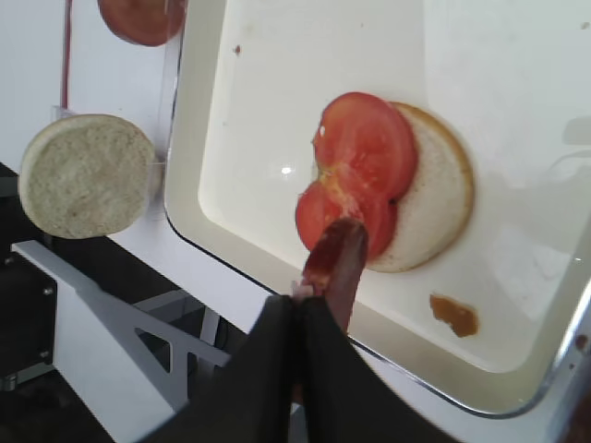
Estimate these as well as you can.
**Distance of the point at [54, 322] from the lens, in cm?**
around 42.9 centimetres

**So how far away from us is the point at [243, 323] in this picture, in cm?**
around 32.8 centimetres

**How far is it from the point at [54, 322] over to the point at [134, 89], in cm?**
around 23.6 centimetres

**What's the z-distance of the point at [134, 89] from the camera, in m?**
around 0.359 metres

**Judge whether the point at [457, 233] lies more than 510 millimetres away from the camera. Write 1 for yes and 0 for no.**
0

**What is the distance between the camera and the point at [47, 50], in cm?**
around 42.1 centimetres

